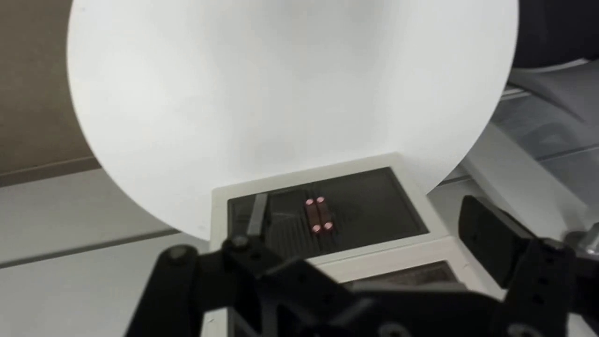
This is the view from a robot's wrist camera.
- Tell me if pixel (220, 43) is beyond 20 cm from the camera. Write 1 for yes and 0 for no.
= 1
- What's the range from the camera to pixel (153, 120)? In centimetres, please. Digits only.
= 60.6
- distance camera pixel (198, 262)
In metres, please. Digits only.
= 0.107
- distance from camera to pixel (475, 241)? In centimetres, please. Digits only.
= 14.6
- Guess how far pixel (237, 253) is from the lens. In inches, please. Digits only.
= 4.4
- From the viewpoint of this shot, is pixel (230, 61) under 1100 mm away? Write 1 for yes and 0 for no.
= 1
